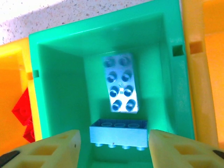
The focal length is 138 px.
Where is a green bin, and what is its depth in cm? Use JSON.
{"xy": [59, 70], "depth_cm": 13.7}
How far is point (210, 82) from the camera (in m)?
0.081
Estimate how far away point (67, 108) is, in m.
0.141
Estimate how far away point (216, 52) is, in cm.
14.2
